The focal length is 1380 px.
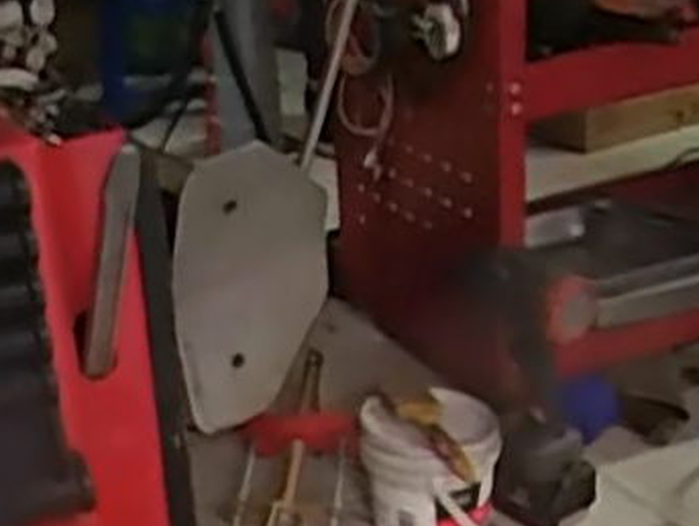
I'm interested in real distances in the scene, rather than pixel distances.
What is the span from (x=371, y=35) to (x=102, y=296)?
0.546 m

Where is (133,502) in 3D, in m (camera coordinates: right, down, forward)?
(-0.218, 0.242, 1.377)

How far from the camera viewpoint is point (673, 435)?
1.443 m

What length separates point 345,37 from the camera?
1444mm

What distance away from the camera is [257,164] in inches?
42.15

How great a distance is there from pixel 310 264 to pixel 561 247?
605 mm

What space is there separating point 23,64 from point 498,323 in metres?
0.657

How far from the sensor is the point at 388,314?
5.354ft

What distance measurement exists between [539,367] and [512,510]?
0.139 metres

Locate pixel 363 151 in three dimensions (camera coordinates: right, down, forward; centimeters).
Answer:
(1.5, -12.0, 151.2)

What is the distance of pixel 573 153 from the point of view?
2.334 meters

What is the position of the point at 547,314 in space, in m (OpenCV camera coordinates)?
(0.178, 0.047, 1.256)

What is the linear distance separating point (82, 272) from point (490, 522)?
531 mm

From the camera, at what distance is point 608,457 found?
1.431 metres

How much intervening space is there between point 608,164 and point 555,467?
111.2cm

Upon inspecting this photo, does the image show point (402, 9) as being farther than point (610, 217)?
No

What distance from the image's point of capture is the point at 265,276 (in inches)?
44.20

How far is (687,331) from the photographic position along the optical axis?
58.78 inches

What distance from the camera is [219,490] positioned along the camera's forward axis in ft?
4.265
